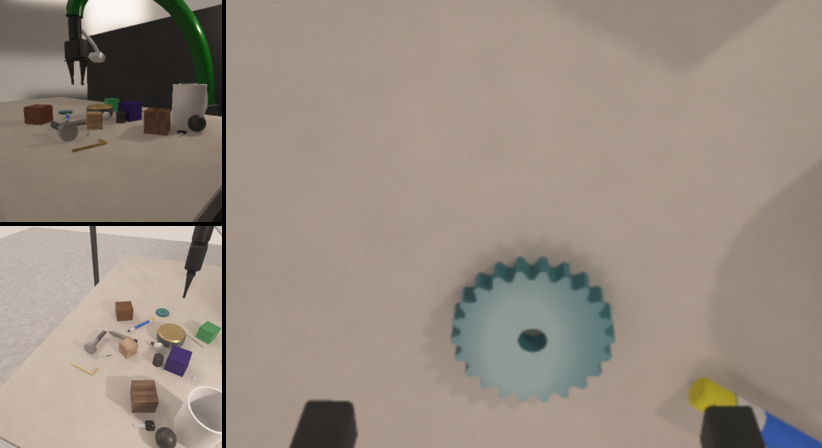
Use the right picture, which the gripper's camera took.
Query: Does the gear at (542, 308) sit beyond the 500 millimetres mark from the camera?
Result: No.
Query: Looking at this photo, is pixel (289, 137) or pixel (457, 364) farther from where the picture was taken?
Result: Pixel (457, 364), I'd say.
Query: Estimate the distance between the camera and pixel (725, 235).
Result: Maybe 217 millimetres.
Query: How far is pixel (391, 15) from me, looking through this camera?
Result: Close to 189 millimetres.
Query: how far away is pixel (745, 345) from the camera in this shot
Result: Pixel (745, 345) sits about 236 millimetres away.
Query: Pixel (536, 391) is how far from the gear at (542, 308)?
Result: About 31 millimetres, straight-line.
